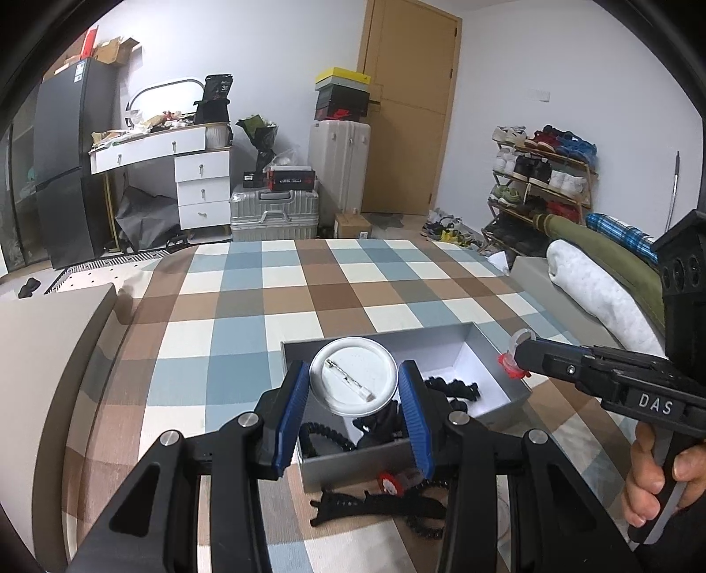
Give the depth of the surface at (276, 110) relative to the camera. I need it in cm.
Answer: 150.2 centimeters
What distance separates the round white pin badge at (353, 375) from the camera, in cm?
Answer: 12.7 centimeters
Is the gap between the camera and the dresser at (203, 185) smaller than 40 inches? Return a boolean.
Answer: false
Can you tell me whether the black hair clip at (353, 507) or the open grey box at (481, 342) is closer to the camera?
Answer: the black hair clip
